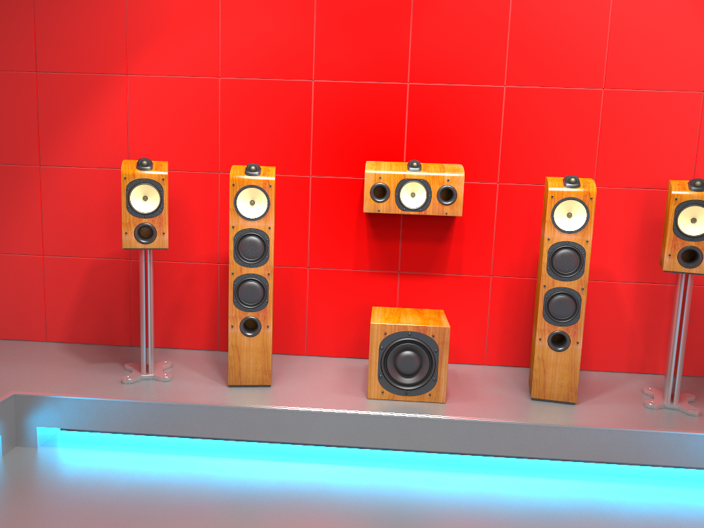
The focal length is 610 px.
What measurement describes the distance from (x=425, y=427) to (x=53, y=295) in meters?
2.24

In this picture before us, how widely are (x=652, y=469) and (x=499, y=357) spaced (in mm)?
915

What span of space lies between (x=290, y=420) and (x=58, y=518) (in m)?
0.94

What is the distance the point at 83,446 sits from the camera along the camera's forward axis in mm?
2772

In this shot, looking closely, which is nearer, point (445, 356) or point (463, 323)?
point (445, 356)

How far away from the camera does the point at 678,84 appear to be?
122 inches

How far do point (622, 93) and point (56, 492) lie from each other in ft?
10.4

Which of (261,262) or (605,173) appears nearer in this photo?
(261,262)

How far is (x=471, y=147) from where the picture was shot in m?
3.21

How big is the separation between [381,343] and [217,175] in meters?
1.32

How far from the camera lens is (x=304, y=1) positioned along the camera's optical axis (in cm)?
315

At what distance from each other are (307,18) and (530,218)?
5.16 feet

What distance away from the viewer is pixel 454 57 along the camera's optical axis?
3150 millimetres

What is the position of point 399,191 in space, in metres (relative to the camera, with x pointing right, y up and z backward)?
(0.24, 0.36, -3.03)

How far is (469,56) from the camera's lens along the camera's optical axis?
10.3ft

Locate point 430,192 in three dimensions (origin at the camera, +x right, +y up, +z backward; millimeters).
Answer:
(391, 357, -3028)

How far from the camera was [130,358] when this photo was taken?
326 centimetres

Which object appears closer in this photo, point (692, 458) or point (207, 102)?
point (692, 458)

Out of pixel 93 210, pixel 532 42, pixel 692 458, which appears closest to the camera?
pixel 692 458

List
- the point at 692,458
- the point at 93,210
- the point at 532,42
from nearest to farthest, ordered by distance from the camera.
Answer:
1. the point at 692,458
2. the point at 532,42
3. the point at 93,210

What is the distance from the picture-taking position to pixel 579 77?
313 centimetres

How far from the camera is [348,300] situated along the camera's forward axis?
133 inches

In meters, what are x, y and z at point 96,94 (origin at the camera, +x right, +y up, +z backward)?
(-1.38, 0.91, -3.29)
